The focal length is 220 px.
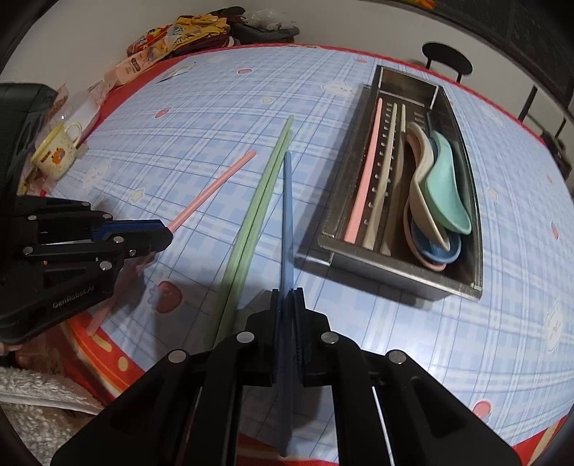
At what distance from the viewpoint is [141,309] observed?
133 mm

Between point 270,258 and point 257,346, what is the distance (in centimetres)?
7.4

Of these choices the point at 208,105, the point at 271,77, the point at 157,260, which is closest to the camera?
the point at 157,260

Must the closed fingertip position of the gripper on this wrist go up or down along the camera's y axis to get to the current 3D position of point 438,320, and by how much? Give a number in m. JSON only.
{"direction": "down", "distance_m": 0.018}

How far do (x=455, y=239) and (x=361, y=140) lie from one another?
0.089 meters

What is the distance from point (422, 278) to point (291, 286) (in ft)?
0.253

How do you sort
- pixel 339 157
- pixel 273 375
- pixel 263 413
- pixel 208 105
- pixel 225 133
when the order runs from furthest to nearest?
pixel 208 105 > pixel 225 133 > pixel 339 157 > pixel 263 413 > pixel 273 375

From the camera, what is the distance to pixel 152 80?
1.249 feet

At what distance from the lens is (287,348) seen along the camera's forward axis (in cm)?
11.6

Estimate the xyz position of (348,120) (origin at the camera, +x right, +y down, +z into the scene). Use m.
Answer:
(0.067, -0.128, 0.207)

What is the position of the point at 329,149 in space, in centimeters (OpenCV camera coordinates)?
(3.9, -8.1, 18.6)

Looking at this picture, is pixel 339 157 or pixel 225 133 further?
pixel 225 133

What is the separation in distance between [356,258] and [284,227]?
68mm

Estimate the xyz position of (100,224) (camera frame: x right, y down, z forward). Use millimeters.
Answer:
(-127, -9, 112)

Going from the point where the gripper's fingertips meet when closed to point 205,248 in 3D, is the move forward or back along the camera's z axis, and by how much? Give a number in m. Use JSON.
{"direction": "forward", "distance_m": 0.022}

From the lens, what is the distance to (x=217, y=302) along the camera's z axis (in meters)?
0.132

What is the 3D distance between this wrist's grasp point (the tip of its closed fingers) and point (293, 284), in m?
0.010

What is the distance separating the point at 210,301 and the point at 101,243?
0.079 m

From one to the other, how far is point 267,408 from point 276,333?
0.063m

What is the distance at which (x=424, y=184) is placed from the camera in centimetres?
11.5

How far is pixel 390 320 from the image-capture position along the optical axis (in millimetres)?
118

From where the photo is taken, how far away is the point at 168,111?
26.2 centimetres

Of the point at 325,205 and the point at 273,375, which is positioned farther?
the point at 325,205

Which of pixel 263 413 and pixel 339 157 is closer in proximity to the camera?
pixel 263 413

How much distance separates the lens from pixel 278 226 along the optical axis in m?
0.154

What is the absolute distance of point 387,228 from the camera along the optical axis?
0.141 metres

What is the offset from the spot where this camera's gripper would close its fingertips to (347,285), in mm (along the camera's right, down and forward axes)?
(37, -7, 2)
